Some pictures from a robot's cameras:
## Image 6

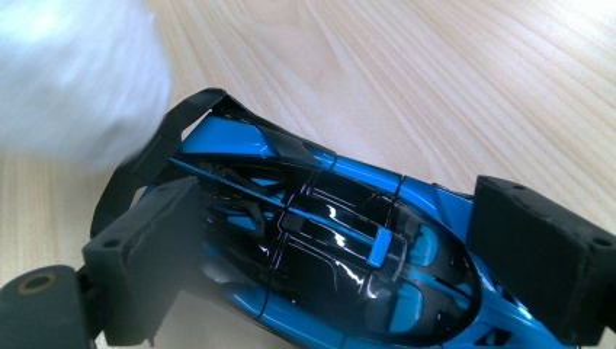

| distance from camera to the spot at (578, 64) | 16.3 cm |
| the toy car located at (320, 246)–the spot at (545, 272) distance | 5.1 cm |
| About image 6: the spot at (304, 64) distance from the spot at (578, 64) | 14.3 cm |
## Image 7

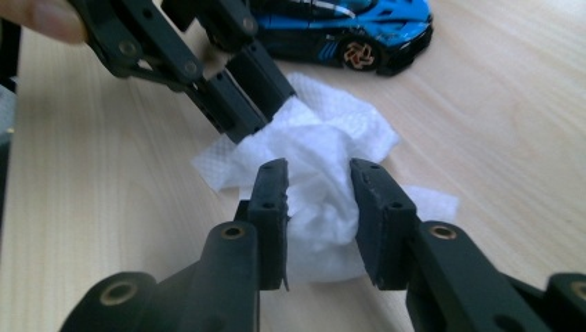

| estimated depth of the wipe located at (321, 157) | 9.6 cm |
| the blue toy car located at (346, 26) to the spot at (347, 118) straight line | 6.8 cm |
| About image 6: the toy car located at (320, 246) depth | 8.8 cm |
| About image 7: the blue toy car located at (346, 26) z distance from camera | 15.6 cm |
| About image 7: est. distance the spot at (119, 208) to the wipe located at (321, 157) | 11.2 cm |
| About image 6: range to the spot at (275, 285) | 9.0 cm |
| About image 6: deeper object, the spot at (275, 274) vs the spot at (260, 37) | the spot at (260, 37) |
